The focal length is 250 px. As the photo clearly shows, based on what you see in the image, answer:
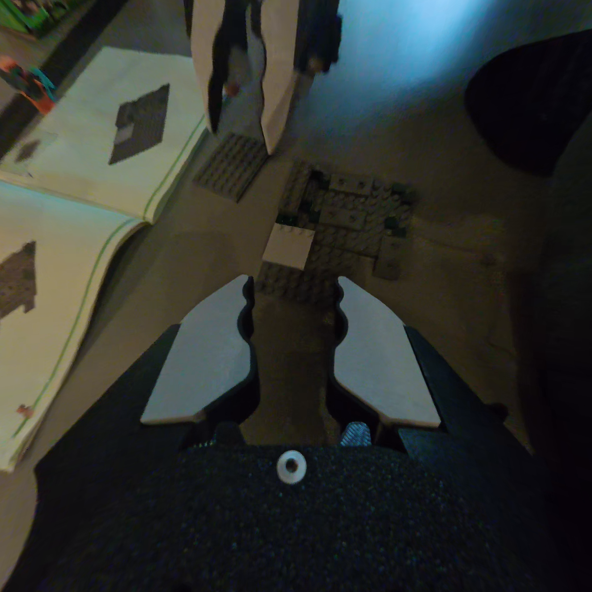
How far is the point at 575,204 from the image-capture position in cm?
14.1

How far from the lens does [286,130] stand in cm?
23.0

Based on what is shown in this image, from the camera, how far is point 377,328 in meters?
0.091

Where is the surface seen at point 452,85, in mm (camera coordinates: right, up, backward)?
(144, 193, -228)

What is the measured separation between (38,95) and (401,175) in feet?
1.187

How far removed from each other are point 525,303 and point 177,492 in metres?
0.213

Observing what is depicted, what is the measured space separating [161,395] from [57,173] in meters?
0.285

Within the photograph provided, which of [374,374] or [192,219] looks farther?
[192,219]

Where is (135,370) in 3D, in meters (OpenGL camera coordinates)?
(-0.047, -0.022, -0.073)

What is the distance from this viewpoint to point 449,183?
19.8cm

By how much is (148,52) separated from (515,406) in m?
0.473

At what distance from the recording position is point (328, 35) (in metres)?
0.171

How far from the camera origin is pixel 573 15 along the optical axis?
0.241 m

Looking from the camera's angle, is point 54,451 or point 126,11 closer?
point 54,451

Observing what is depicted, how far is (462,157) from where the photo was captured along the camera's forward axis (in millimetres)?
204

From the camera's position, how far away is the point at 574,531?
117mm

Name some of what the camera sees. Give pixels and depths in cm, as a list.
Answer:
- table (198, 256): 19.8 cm

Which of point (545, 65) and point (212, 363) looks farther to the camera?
point (545, 65)
